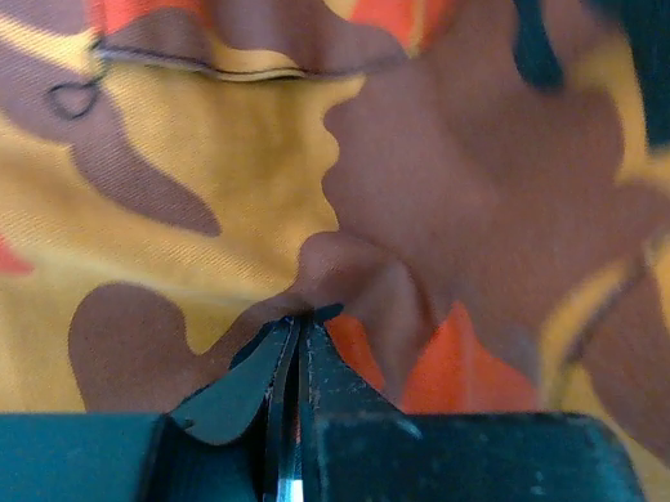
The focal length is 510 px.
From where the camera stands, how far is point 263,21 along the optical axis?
14.1 centimetres

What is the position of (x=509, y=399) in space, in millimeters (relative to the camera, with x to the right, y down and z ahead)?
(47, 40, 135)

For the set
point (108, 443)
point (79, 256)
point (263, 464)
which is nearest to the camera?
point (108, 443)

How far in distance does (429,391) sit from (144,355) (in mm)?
78

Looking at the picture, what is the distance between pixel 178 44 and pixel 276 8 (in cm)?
2.9

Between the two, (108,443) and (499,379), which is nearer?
(108,443)

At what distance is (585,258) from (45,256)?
0.473 feet

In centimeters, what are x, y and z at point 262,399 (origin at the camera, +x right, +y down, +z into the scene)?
(-1.2, 2.5, 8.5)

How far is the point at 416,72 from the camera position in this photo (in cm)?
14.8

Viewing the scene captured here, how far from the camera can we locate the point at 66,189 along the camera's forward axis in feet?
0.435

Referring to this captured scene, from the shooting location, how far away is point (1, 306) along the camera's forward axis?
0.128m

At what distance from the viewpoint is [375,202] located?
14.5cm

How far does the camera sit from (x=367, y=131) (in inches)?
5.81

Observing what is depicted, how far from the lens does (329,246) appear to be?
0.463 feet

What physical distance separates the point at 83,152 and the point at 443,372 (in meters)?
0.115

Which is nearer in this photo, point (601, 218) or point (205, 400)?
point (205, 400)

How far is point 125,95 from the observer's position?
133mm

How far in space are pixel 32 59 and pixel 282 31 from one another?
2.62 inches

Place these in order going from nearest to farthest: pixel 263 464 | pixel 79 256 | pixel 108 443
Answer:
1. pixel 108 443
2. pixel 263 464
3. pixel 79 256

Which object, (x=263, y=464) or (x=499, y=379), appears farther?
(x=499, y=379)

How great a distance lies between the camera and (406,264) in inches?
5.67

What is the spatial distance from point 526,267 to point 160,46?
0.374ft

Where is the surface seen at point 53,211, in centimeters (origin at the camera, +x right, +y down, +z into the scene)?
(-7.5, -1.0, 13.1)
